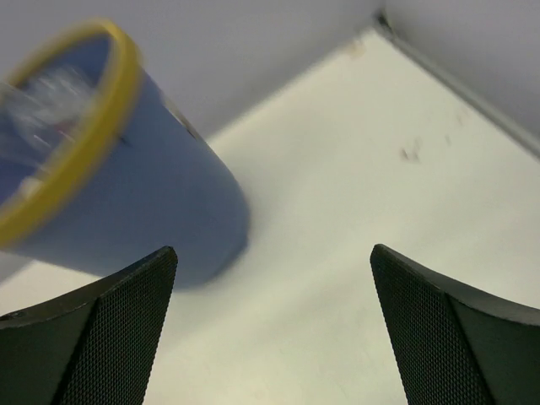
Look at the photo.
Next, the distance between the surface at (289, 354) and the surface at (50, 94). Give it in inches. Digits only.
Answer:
16.1
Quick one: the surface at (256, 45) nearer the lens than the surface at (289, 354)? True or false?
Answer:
False
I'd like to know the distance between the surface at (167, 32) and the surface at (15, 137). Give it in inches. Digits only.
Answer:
10.0
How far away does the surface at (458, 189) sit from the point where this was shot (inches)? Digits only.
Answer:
15.0
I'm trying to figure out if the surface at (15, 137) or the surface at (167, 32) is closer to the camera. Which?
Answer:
surface at (15, 137)
